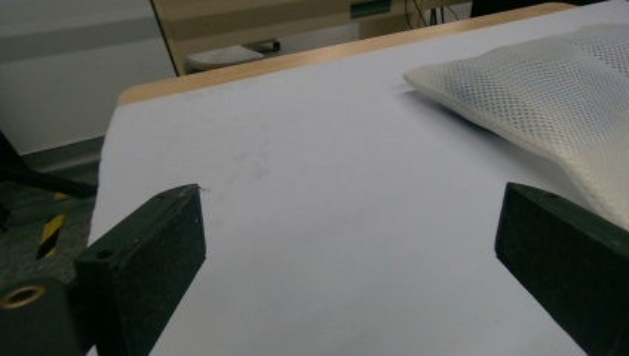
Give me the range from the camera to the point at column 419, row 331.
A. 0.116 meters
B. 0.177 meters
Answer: B.
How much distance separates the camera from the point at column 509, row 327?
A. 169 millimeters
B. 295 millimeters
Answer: A.
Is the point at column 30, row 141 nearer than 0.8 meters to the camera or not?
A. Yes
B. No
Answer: B.
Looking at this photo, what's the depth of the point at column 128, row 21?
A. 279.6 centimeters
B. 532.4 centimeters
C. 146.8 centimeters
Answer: C.
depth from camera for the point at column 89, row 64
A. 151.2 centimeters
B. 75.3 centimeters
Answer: A.
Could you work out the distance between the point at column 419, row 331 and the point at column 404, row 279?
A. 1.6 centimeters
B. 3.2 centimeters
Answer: B.
